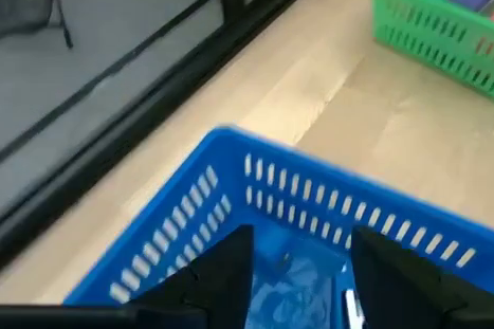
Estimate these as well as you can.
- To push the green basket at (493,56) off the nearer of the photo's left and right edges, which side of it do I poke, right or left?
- left
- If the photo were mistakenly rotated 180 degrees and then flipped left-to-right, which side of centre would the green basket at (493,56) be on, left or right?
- right
